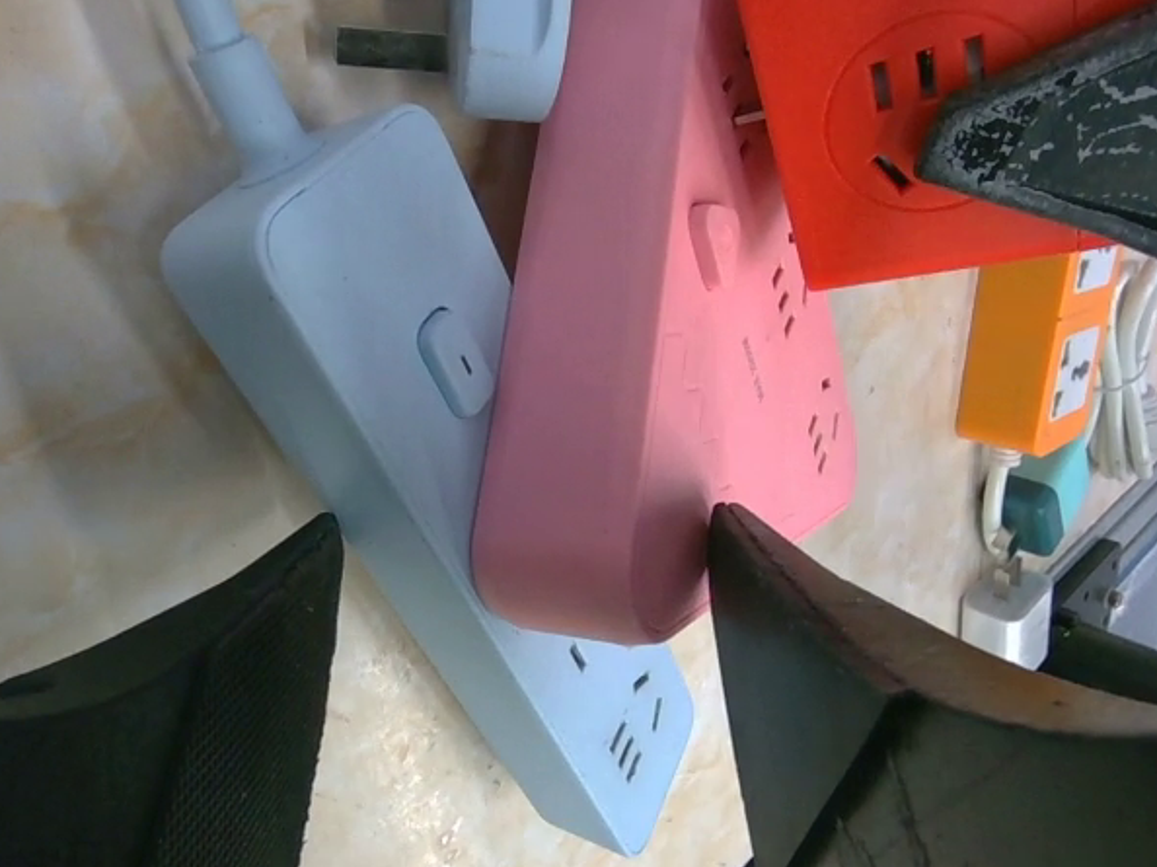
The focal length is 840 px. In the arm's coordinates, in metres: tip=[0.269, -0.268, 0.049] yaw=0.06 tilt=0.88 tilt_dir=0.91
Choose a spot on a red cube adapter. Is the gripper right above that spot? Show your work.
Red cube adapter: at (879, 26)
Spot straight below the gripper: (529, 526)
Offset right in the image ≈ 0.034 m
Offset up in the image ≈ 0.081 m
Image right, in the arm's axes = (cos(yaw), sin(yaw)) = (cos(0.06), sin(0.06)) = (0.998, 0.060)
Image up, in the arm's axes = (-sin(yaw), cos(yaw)) = (-0.060, 0.998)
Move = offset right × image right + offset up × image up = 0.034 × (0.998, 0.060) + 0.081 × (-0.060, 0.998) = (0.029, 0.083) m
New position = tip + move = (0.269, -0.268) + (0.029, 0.083) = (0.298, -0.185) m
Length of the move = √(0.029² + 0.083²) = 0.088 m
Lined up (within 0.02 m)? 0.088 ≥ 0.02, so no
